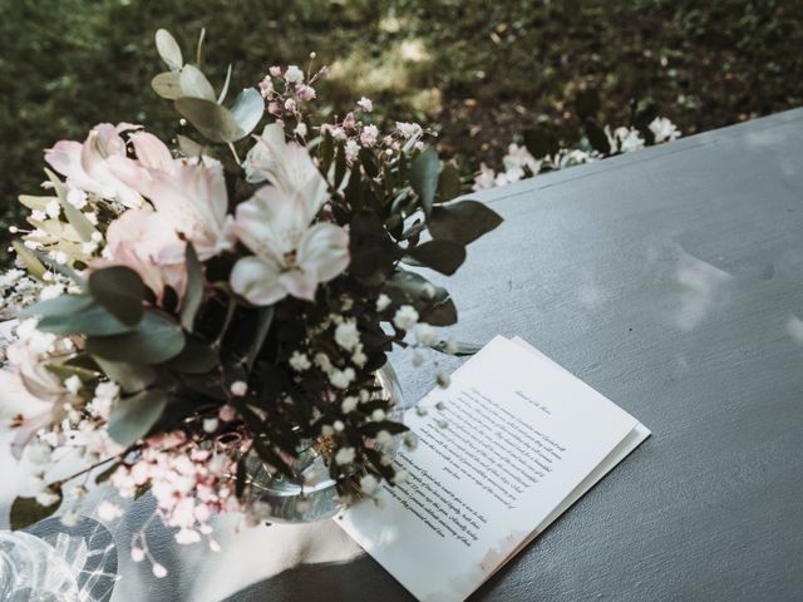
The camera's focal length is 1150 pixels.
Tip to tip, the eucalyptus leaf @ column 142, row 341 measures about 50 millimetres.
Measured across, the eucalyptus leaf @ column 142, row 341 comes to 26 millimetres.
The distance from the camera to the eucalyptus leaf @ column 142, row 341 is 584 millimetres.
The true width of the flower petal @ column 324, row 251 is 26 millimetres.
